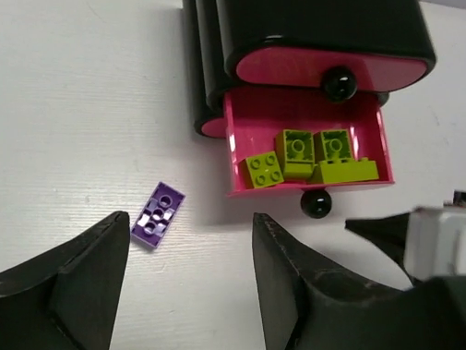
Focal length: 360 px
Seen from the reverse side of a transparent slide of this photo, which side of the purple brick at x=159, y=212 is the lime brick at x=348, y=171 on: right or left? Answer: left
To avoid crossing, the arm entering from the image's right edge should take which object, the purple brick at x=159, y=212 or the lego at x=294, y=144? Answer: the lego
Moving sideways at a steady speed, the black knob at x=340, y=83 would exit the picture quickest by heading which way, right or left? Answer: right
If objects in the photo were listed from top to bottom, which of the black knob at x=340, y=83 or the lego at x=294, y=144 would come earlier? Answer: the black knob
